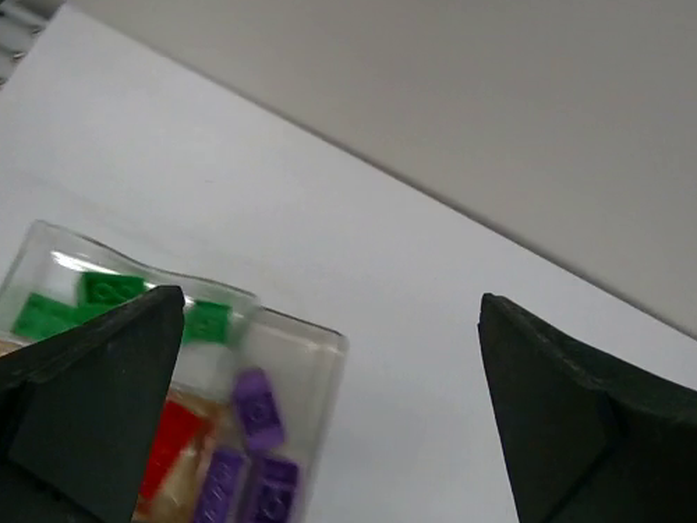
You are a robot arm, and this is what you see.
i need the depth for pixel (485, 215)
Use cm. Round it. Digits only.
57
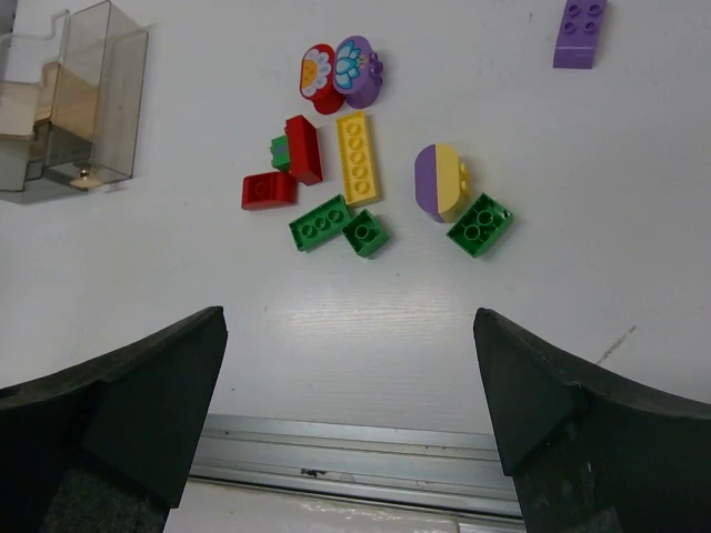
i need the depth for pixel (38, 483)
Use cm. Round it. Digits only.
7
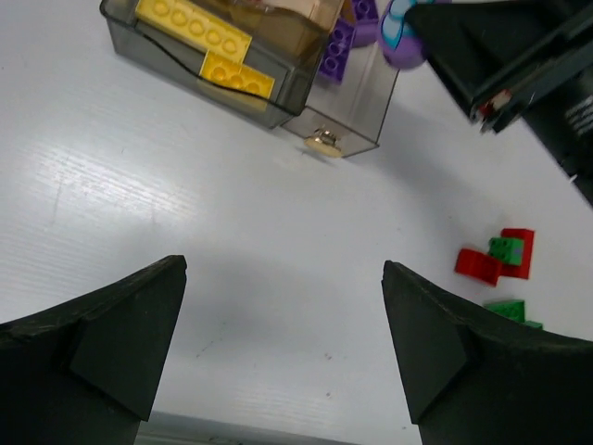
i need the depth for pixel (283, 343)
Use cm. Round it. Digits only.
36
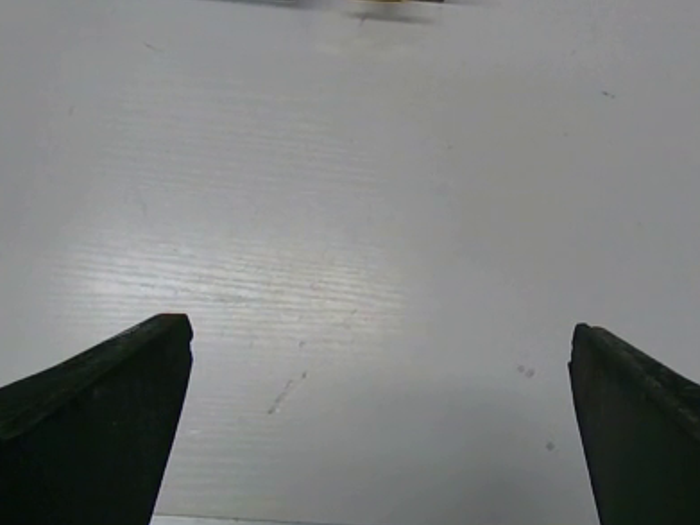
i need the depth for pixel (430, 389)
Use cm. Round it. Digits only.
36
